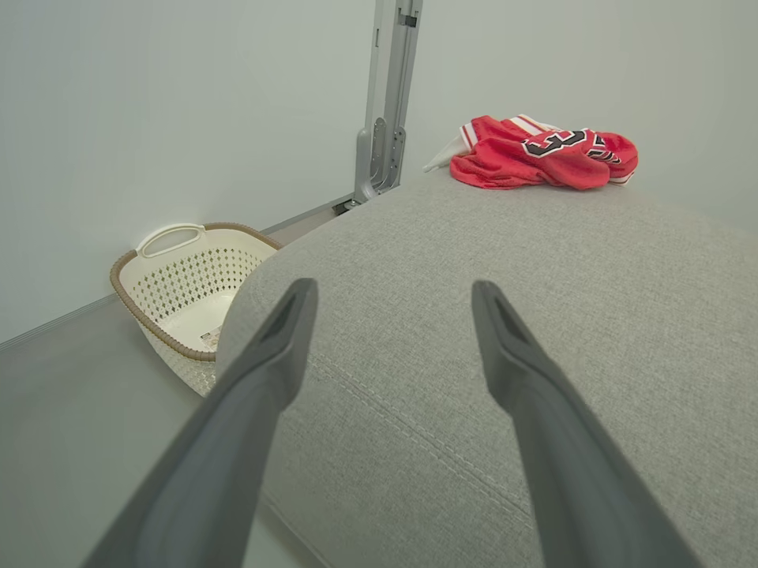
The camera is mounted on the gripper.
Imagine someone sliding the garment at [511, 152] over to the cushion at [714, 338]. Right or left, in the image? -> right
In the frame, which way do you look from the garment at [511, 152] to find the cushion at [714, 338]: down or up? -> down
If the robot picked up the garment at [511, 152] and set it down at the cushion at [714, 338], would the object move farther from the camera or closer to the camera? -> closer
